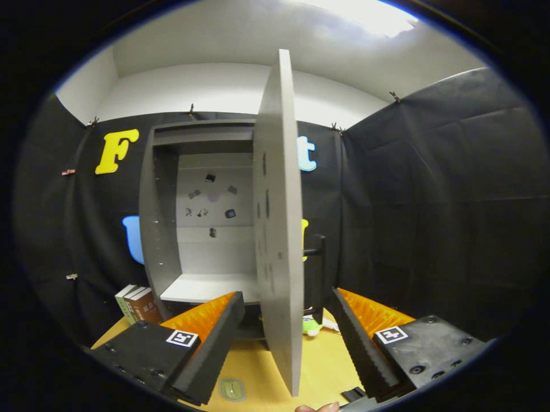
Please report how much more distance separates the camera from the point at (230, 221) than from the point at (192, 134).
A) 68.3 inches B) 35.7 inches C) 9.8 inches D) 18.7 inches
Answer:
C) 9.8 inches
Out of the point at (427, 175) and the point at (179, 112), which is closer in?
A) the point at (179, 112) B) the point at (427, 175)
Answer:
B) the point at (427, 175)
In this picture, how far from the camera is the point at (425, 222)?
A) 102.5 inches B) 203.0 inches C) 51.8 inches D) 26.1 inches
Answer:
D) 26.1 inches
